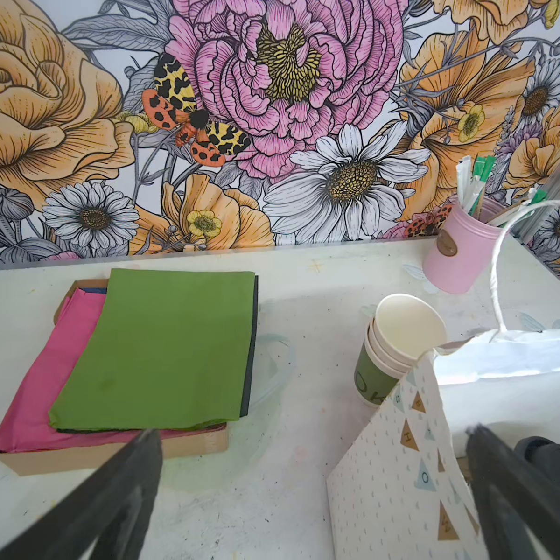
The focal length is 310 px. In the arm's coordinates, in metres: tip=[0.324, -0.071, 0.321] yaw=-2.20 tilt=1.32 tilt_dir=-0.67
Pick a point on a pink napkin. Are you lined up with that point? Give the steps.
Pink napkin: at (26, 432)
Going straight down, the gripper lands: below the picture
Offset right in the picture ≈ -0.237 m
Offset up in the picture ≈ 0.096 m
Picture right, in the arm's axes = (cos(yaw), sin(yaw)) = (cos(-2.20), sin(-2.20)) = (-0.589, -0.808)
Picture up, in the arm's axes = (-sin(yaw), cos(yaw)) = (0.808, -0.589)
Move = offset right × picture right + offset up × picture up = -0.237 × (-0.589, -0.808) + 0.096 × (0.808, -0.589) = (0.217, 0.135) m
Target = tip + move = (0.324, -0.071) + (0.217, 0.135) = (0.541, 0.064) m
Length of the move = √(0.217² + 0.135²) = 0.256 m
Lined up (within 0.02 m)? 0.256 ≥ 0.02, so no
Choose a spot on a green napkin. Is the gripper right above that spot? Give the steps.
Green napkin: at (160, 368)
Going straight down, the gripper lands: below the picture
Offset right in the picture ≈ -0.137 m
Offset up in the picture ≈ 0.170 m
Picture right, in the arm's axes = (cos(yaw), sin(yaw)) = (cos(-2.20), sin(-2.20)) = (-0.589, -0.808)
Picture up, in the arm's axes = (-sin(yaw), cos(yaw)) = (0.808, -0.589)
Move = offset right × picture right + offset up × picture up = -0.137 × (-0.589, -0.808) + 0.170 × (0.808, -0.589) = (0.218, 0.011) m
Target = tip + move = (0.324, -0.071) + (0.218, 0.011) = (0.542, -0.060) m
Length of the move = √(0.218² + 0.011²) = 0.218 m
Lined up (within 0.02 m)? 0.218 ≥ 0.02, so no
